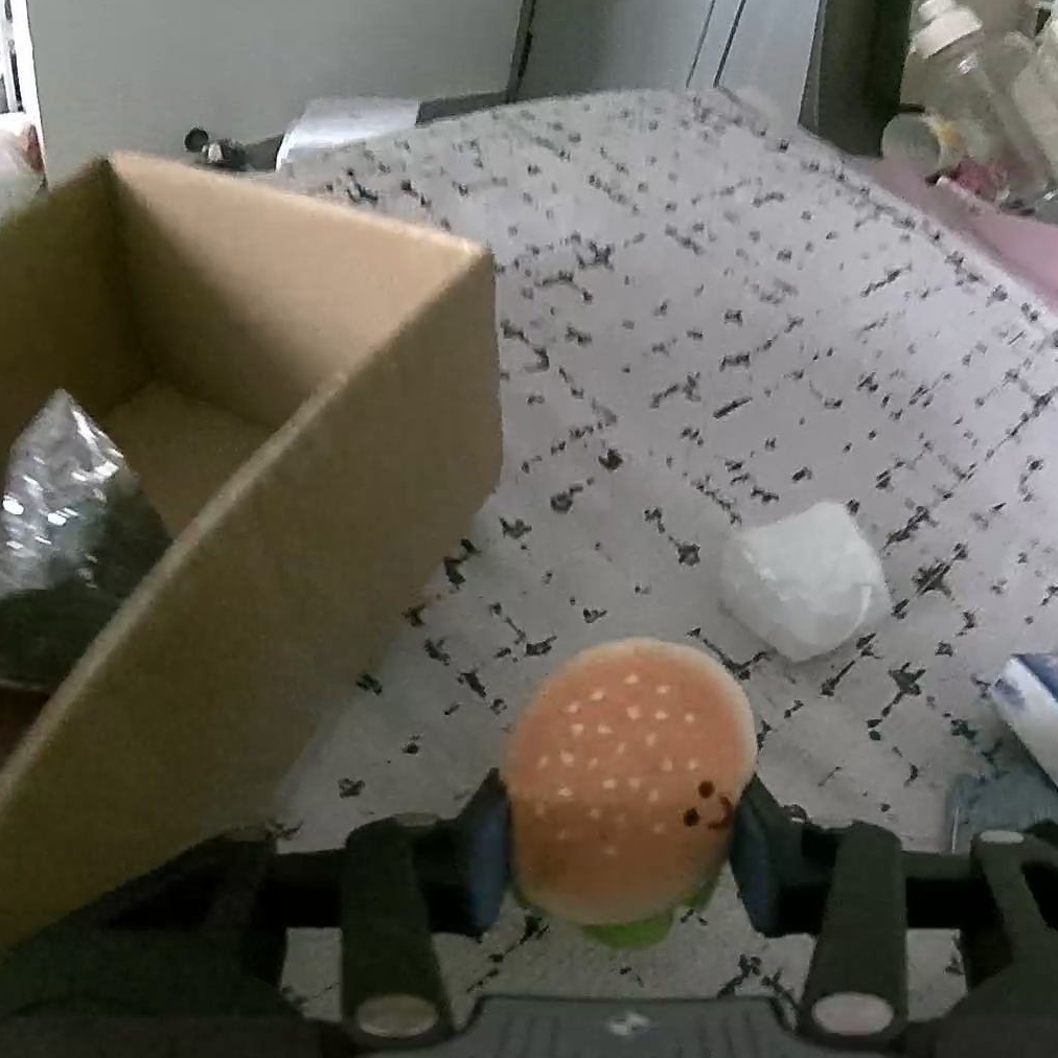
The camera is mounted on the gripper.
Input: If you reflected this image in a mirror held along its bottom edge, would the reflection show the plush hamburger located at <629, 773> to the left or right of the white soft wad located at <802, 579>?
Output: left
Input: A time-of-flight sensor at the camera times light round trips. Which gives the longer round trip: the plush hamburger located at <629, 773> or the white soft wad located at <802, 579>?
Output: the white soft wad
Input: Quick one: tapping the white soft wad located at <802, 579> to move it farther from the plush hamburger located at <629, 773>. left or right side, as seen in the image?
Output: left
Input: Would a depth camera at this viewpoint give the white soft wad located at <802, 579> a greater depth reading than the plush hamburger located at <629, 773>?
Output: yes
